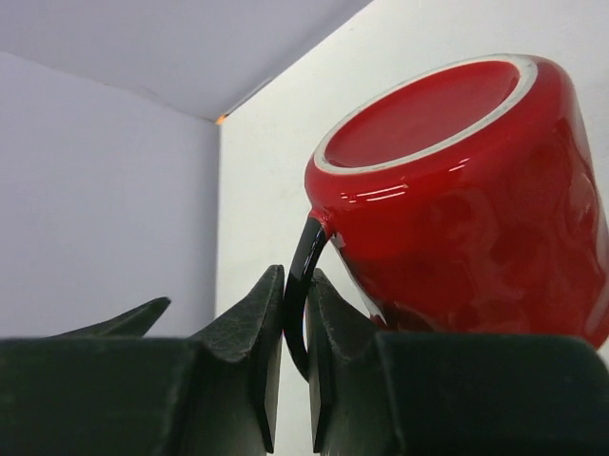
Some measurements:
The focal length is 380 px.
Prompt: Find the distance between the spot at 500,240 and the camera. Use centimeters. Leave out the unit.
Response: 9.7

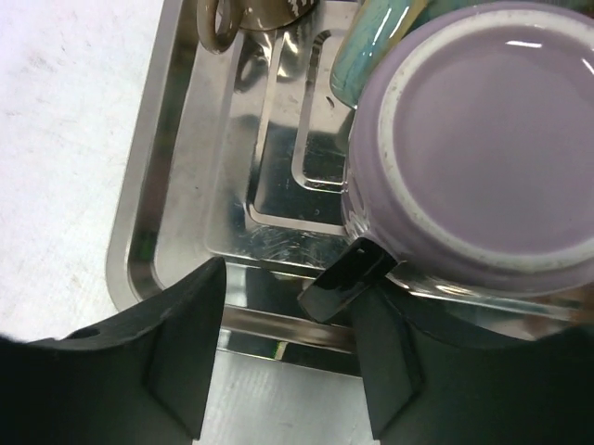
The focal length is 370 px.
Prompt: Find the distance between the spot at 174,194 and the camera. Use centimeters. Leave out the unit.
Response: 19.3

